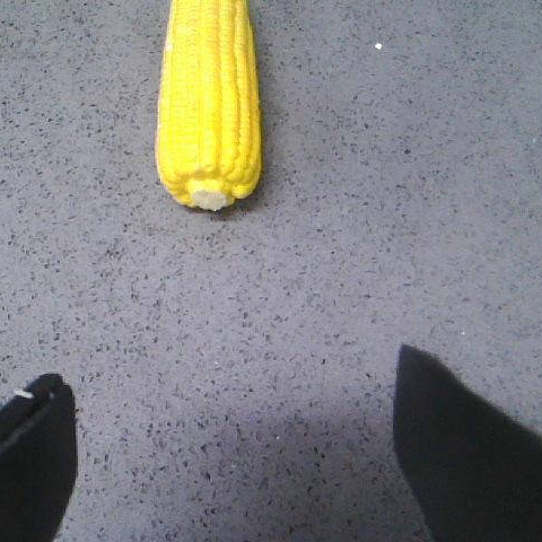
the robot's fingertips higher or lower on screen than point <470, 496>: higher
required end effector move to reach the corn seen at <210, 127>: left 12 millimetres, up 38 millimetres, forward 162 millimetres
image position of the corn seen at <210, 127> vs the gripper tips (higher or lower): higher
